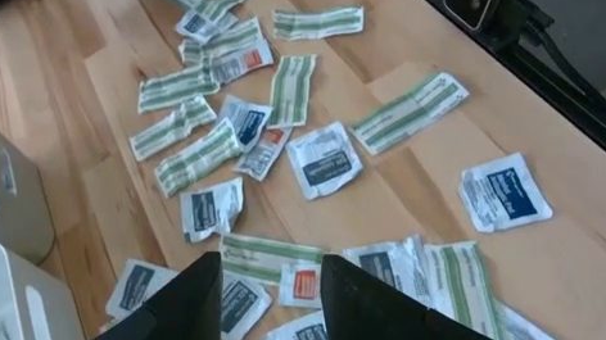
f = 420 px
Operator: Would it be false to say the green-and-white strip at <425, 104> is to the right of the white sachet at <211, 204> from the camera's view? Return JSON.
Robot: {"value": "no"}
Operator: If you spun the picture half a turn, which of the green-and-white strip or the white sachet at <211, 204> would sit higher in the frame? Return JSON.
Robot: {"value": "the white sachet"}
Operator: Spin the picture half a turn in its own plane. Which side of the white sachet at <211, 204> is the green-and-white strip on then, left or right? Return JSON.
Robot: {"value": "left"}
